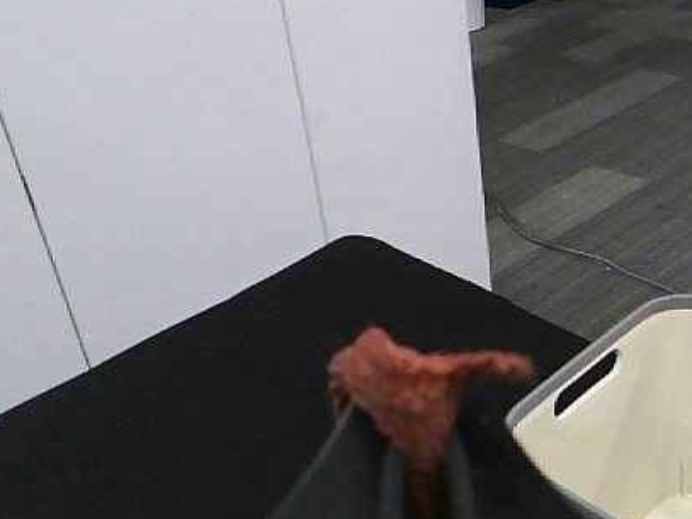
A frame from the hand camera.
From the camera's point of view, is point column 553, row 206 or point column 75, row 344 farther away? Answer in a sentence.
Point column 553, row 206 is deeper.
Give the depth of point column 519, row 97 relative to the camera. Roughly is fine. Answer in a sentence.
The camera is 3.59 meters from point column 519, row 97.
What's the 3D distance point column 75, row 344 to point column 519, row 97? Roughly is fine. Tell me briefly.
Best guess: 2.81 meters.
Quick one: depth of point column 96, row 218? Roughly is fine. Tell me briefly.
1.10 meters.
